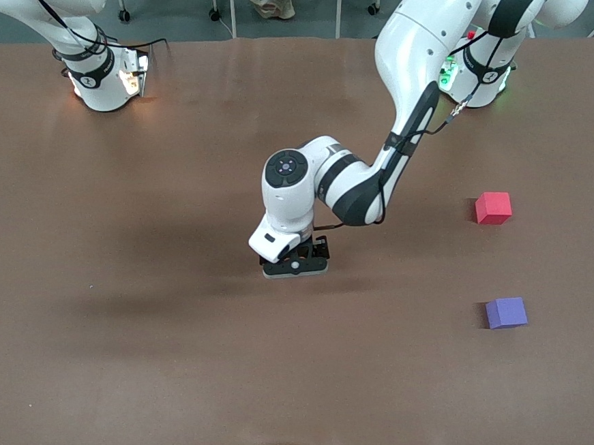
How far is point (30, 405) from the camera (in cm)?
101.3
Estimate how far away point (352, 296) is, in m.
1.086
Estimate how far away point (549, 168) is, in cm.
120.6
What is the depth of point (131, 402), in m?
1.013
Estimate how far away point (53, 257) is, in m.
1.140
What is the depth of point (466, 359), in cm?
103.0
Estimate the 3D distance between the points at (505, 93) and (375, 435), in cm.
99.8
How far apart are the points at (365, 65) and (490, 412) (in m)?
0.992
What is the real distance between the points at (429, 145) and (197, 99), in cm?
67.3
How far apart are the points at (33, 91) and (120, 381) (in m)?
0.896
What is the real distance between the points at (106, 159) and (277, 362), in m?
0.724
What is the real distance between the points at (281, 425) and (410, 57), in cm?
76.9
